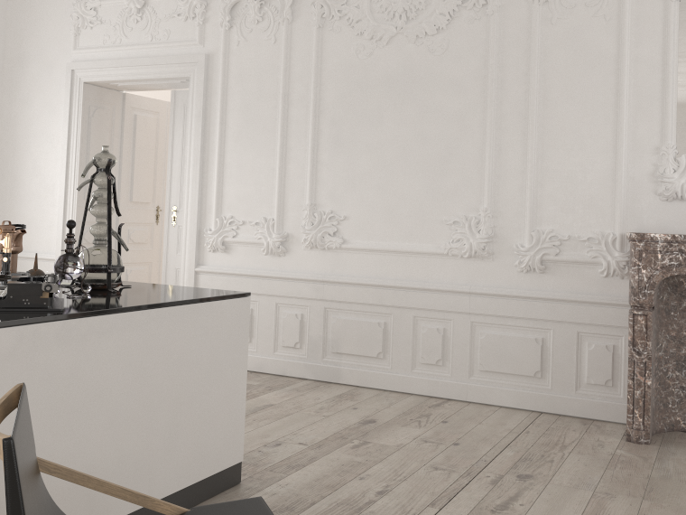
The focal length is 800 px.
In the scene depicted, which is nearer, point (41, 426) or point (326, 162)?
point (41, 426)

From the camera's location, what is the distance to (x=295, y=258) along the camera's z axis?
20.7 feet

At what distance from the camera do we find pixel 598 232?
529cm

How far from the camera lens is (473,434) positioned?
4.88m

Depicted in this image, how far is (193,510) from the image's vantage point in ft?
7.78

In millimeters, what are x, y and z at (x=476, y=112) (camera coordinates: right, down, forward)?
(954, -1037, 5647)

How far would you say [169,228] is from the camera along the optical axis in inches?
297

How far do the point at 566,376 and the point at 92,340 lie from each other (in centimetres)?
353

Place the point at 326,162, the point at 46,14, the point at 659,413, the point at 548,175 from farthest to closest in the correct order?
1. the point at 46,14
2. the point at 326,162
3. the point at 548,175
4. the point at 659,413

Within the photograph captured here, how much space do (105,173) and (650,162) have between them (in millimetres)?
3452

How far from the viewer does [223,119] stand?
6577 millimetres

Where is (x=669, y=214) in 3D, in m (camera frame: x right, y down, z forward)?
(2.10, -0.28, 5.12)

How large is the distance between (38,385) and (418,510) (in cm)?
175

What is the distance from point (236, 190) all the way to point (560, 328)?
2.78 m

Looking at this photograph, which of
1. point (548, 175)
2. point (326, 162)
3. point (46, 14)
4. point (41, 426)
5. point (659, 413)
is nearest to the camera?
point (41, 426)

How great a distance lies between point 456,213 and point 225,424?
268cm

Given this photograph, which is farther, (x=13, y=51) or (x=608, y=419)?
(x=13, y=51)

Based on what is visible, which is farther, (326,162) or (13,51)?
(13,51)

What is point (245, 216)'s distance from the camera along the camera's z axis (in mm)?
6512

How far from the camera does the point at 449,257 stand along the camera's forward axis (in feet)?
18.9

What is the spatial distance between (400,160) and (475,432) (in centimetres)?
206

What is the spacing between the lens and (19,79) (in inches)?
299

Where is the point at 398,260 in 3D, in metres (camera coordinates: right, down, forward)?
(0.41, 0.02, 5.94)
